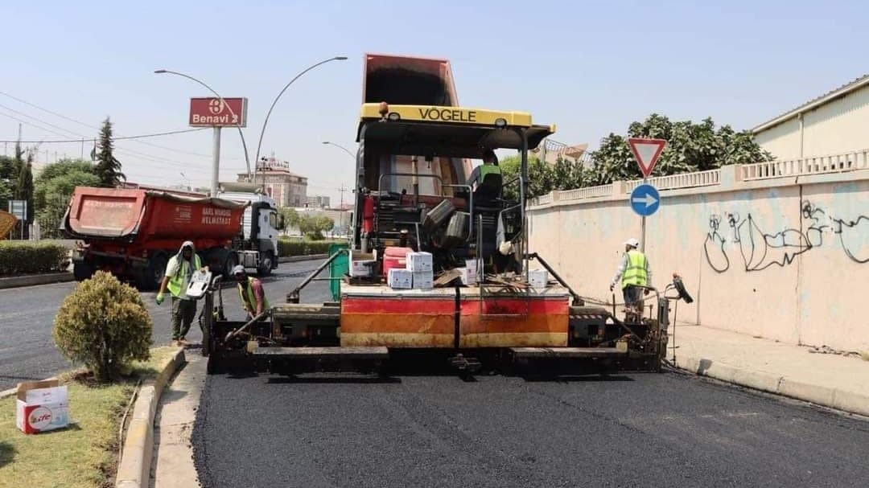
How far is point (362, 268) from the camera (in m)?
7.434
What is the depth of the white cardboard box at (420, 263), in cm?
721.9
